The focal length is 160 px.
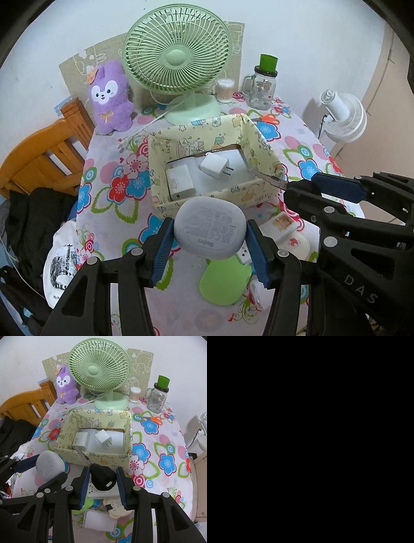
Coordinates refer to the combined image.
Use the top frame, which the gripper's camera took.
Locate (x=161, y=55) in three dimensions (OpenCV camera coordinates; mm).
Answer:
(-85, -222, 208)

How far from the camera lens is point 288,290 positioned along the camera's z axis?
0.048m

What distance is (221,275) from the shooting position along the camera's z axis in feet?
0.739

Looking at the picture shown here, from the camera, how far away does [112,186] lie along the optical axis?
32.2 cm

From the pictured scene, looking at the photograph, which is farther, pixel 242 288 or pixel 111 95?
pixel 111 95

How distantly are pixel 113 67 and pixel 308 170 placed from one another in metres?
0.598

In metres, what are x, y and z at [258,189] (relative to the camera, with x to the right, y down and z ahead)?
(0.073, 0.012, 0.223)

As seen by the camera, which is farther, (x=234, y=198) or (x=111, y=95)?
(x=111, y=95)

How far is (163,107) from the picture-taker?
18.87 inches

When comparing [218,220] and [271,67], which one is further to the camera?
[271,67]

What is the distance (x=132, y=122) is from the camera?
1.421ft

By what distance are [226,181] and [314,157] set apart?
26.9 centimetres

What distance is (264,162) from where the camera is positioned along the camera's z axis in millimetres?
265

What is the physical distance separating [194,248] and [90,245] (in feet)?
0.957

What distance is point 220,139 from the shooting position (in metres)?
0.322

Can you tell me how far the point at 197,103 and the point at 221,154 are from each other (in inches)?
8.12

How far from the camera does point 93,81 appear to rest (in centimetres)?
29.6

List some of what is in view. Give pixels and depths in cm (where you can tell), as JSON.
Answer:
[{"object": "yellow patterned box", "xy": [248, 145], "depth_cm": 30.2}, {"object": "green card", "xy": [225, 284], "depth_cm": 21.6}, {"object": "wooden chair", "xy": [44, 160]}, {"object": "grey Redmi earbud case", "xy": [209, 227], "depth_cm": 10.2}]
